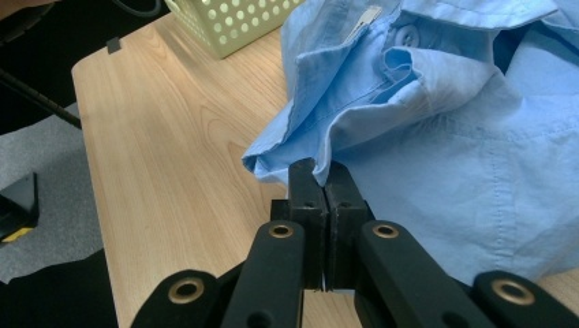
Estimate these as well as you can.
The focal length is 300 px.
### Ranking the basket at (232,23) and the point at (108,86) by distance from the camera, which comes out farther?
The point at (108,86)

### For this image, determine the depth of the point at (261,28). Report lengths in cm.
36.0 centimeters

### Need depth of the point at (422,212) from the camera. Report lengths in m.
0.119 meters

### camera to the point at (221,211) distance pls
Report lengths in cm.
22.8 centimeters

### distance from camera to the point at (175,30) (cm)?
44.5 centimeters

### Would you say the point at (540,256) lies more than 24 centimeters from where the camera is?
No

